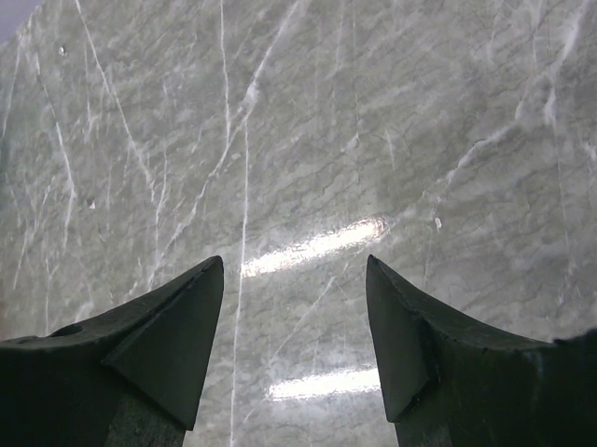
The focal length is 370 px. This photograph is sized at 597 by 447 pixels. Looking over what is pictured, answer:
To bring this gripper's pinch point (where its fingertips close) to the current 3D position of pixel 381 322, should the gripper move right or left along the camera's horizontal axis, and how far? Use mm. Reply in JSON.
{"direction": "right", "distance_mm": 29}

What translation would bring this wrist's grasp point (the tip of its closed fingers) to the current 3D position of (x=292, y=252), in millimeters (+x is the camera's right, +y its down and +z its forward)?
(-5, 6, 139)

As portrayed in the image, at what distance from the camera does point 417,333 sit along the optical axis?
0.258ft

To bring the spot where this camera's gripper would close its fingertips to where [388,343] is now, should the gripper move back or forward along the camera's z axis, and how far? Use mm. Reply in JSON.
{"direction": "back", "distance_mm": 44}

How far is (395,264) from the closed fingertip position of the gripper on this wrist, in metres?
0.122

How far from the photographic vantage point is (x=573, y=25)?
20.8cm

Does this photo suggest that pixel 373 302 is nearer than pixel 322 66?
Yes

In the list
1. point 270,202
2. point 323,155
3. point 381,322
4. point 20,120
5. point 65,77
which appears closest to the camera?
point 381,322

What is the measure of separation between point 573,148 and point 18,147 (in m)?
0.605

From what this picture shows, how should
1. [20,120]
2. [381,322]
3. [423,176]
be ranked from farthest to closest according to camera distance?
[20,120], [423,176], [381,322]

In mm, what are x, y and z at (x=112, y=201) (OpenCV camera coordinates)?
(-207, -21, 390)

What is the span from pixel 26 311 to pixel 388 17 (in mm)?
532

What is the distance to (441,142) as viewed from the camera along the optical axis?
24.0 cm

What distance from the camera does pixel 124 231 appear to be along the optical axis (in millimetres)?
380

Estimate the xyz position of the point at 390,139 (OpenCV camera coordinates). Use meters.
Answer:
(0.059, -0.057, 0.255)

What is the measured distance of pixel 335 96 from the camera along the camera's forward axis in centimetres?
27.5

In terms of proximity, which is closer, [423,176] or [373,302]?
[373,302]

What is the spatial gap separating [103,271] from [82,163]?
12.8cm

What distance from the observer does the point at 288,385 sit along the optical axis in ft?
0.940

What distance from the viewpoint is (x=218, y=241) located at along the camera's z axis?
1.057 ft

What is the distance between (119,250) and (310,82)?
26.1 centimetres

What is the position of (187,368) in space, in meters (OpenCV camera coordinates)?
(-0.034, 0.042, 0.105)

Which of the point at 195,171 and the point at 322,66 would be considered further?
the point at 195,171

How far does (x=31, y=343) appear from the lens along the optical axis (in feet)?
0.211

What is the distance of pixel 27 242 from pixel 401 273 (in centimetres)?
47.5

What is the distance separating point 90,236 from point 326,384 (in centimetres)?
30.6

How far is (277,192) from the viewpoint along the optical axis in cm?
29.6
